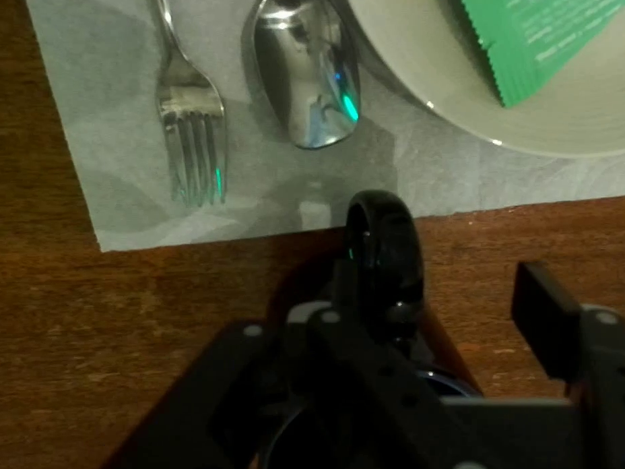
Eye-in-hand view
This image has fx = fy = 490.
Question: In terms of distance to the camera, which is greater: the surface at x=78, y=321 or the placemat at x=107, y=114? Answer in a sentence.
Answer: Of the surface at x=78, y=321 and the placemat at x=107, y=114, the one farther from the camera is the surface at x=78, y=321.

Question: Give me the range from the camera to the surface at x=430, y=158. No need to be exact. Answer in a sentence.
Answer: Looking through the camera, the surface at x=430, y=158 is about 22 cm away.

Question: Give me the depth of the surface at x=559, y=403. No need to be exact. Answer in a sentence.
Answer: The estimated depth of the surface at x=559, y=403 from the camera is 9 cm.

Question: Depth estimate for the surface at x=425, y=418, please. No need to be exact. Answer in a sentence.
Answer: The surface at x=425, y=418 sits 8 cm from the camera.

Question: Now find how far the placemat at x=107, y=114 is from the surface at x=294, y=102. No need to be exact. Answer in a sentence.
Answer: The distance from the surface at x=294, y=102 to the placemat at x=107, y=114 is 8 cm.

